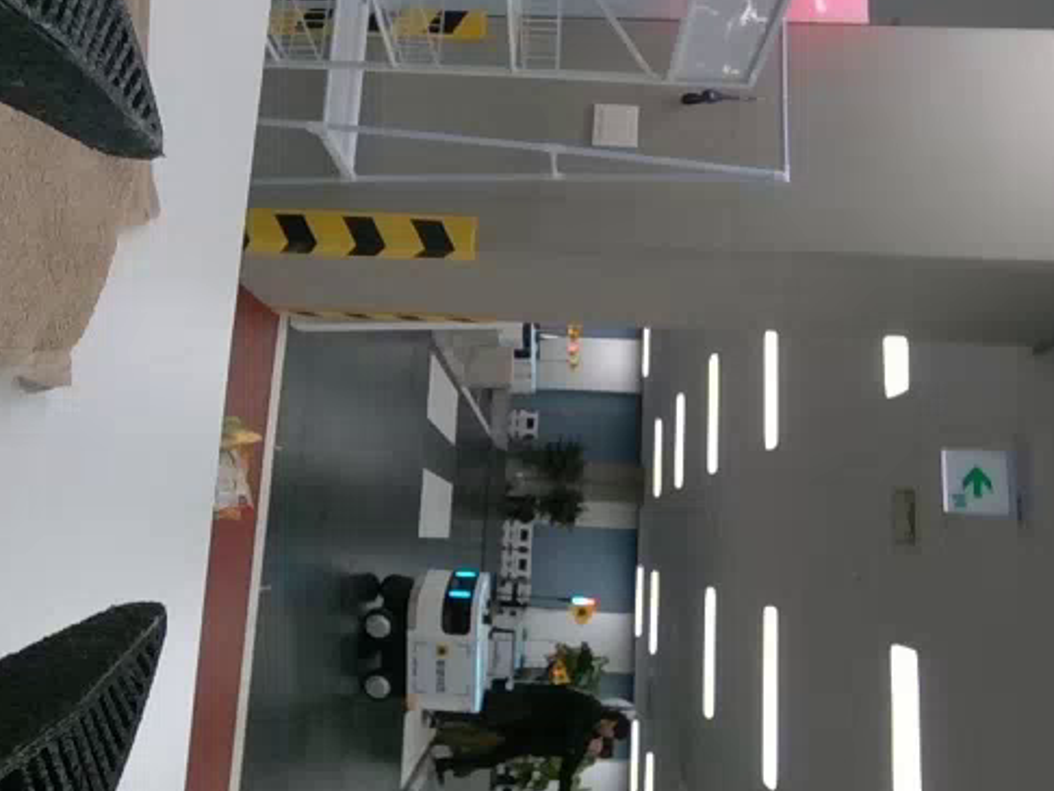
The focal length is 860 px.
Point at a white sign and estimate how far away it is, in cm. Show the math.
Pixel: (977, 477)
Opposite edges: (944, 483), (1009, 483)
Size in the image = 1009 - 944 = 65 px
Real size ≈ 23.0 cm
Depth = focal length · real size / size in the image = 860 · 23.0 / 65 = 304.3 cm
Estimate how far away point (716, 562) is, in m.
8.238
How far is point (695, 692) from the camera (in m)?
8.379
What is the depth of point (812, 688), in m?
5.211
